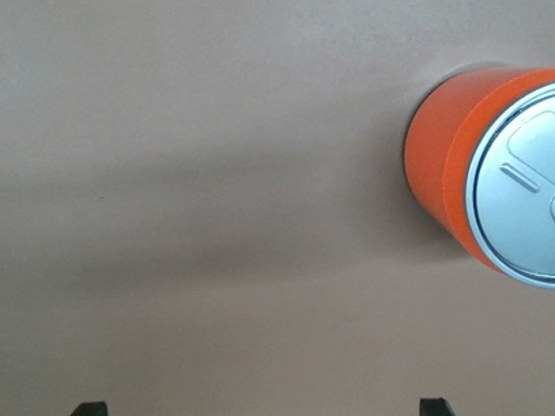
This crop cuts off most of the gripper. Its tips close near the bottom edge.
To be in line with the can at (x=548, y=169), the fingertips should slide 8 in to the right.
The remaining forward travel before the fingers are even with the can at (x=548, y=169) is 9 in.
Relative to where the jaws point in the wrist view, the can at (x=548, y=169) is 3 in up.
